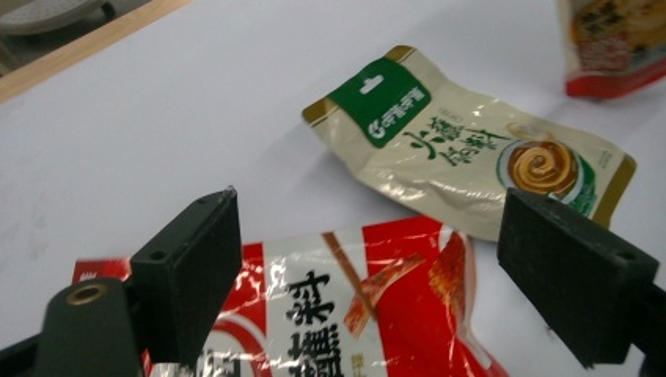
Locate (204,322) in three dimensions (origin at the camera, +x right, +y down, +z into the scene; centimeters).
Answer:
(-2.9, 3.0, 7.7)

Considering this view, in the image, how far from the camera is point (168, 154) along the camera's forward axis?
256 millimetres

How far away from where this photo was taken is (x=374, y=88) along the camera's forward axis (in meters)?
0.231

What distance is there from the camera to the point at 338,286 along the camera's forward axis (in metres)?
0.176

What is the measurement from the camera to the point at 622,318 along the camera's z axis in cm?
6.4

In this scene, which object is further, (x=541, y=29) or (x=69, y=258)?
(x=541, y=29)

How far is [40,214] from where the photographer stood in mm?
239

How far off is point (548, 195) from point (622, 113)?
0.118m

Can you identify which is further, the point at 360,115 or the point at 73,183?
the point at 73,183

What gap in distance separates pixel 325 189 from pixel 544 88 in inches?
7.09

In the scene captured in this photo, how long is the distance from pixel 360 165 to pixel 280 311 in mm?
93

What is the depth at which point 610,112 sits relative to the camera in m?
0.234

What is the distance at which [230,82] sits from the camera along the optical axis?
29.2 cm

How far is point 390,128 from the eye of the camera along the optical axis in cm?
22.6

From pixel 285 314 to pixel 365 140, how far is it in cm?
11.1

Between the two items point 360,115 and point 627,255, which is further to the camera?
point 360,115

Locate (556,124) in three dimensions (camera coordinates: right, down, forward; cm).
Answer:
(15.2, -4.4, 23.1)

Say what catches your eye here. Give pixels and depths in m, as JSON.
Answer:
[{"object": "red packet", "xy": [346, 313], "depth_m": 0.168}]
